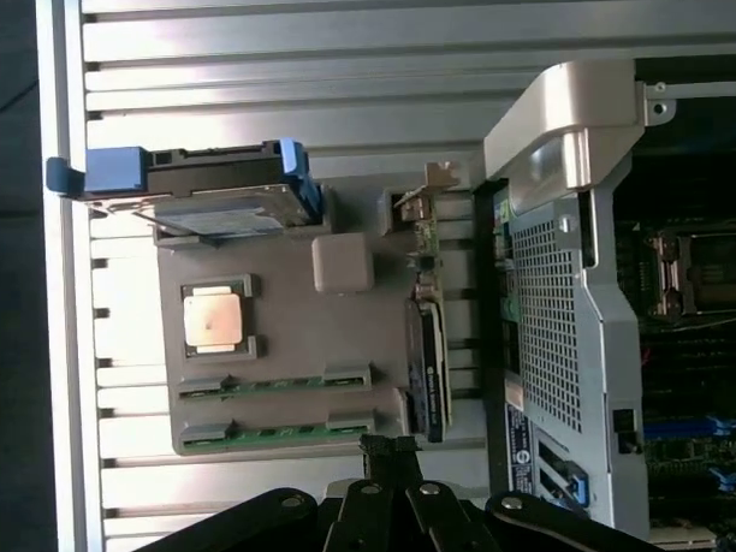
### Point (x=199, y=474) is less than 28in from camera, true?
Yes

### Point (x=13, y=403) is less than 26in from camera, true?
No

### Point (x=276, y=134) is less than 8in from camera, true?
No

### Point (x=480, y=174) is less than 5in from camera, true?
No

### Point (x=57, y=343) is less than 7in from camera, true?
No

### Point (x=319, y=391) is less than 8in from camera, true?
No

